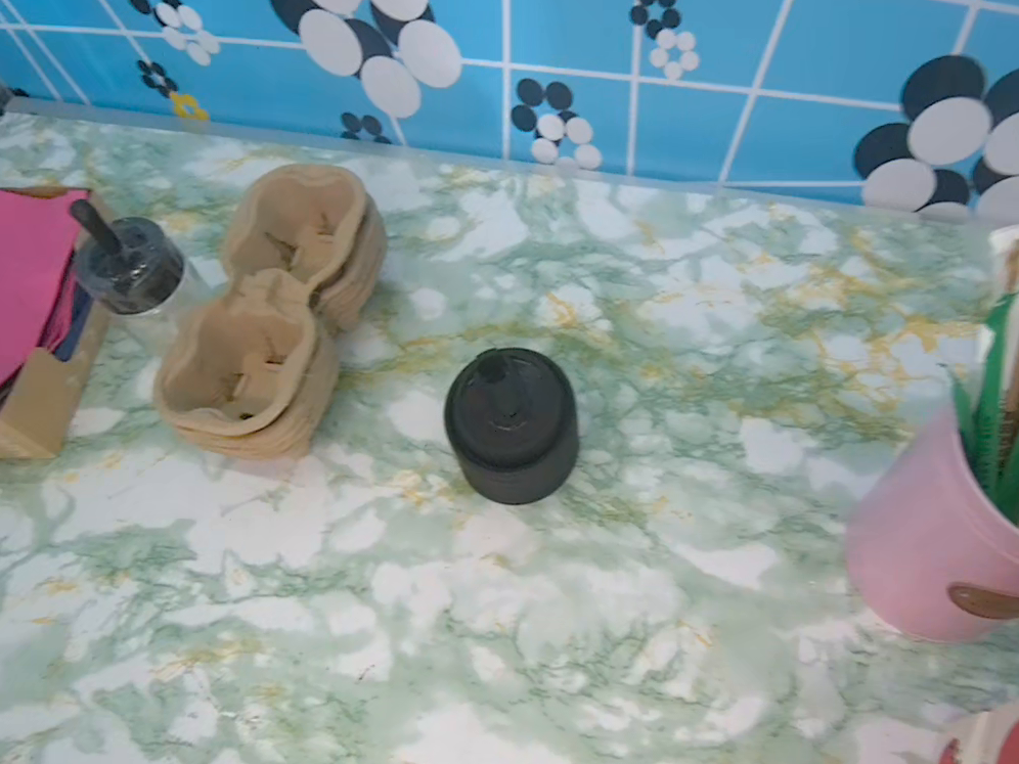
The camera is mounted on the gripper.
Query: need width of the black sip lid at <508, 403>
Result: 8.5cm
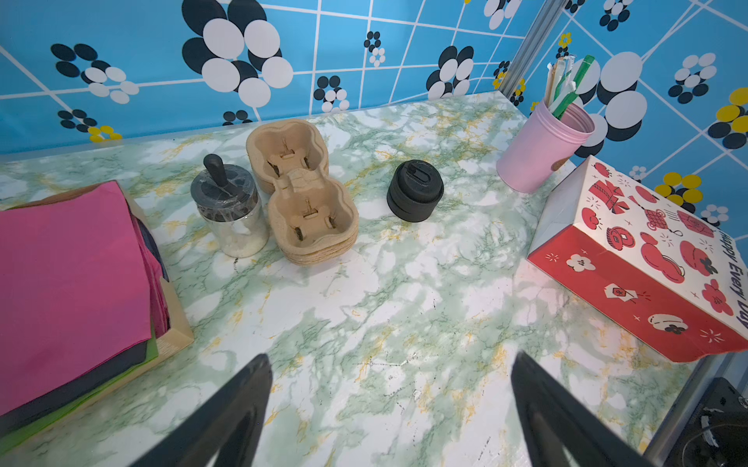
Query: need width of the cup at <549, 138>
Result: 10.0cm
